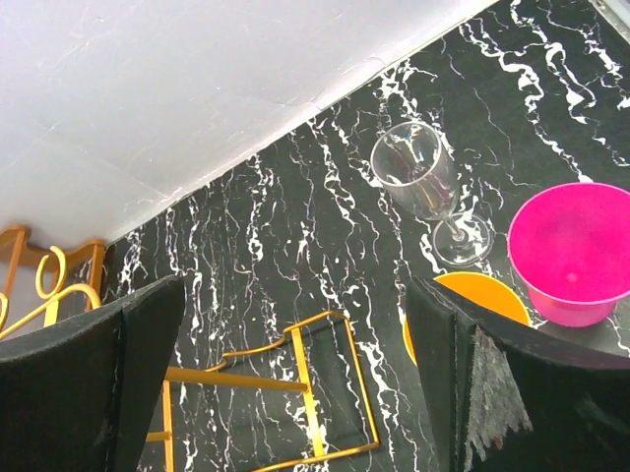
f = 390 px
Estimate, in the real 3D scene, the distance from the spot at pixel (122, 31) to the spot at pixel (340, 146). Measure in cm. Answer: 32.6
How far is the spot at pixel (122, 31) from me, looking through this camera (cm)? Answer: 49.2
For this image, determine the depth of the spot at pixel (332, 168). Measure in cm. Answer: 58.5
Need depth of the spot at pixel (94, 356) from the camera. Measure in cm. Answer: 8.5
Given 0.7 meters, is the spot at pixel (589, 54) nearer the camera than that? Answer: Yes.
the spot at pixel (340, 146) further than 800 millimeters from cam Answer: No.
